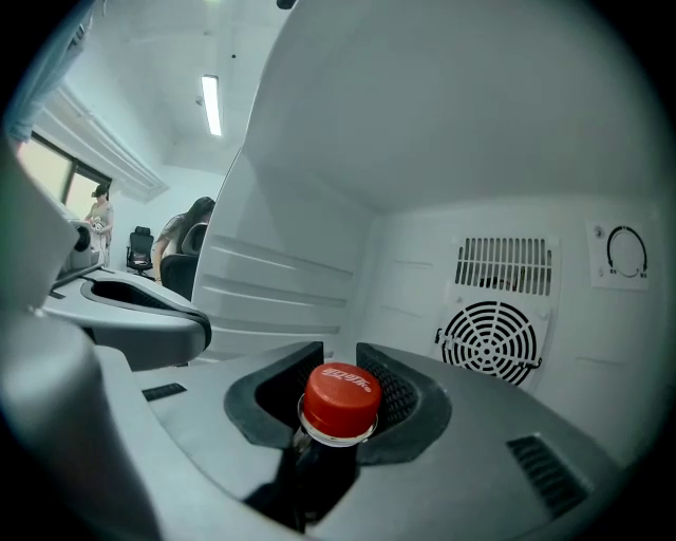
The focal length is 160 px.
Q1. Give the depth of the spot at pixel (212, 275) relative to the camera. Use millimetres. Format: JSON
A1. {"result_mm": 146}

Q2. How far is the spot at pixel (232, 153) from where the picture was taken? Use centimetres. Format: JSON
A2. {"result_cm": 258.9}

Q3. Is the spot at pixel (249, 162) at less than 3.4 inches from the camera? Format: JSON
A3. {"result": false}

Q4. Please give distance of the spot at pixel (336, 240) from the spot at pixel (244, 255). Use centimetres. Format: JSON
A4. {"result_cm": 12.2}

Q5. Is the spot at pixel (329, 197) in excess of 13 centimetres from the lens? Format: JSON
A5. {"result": true}

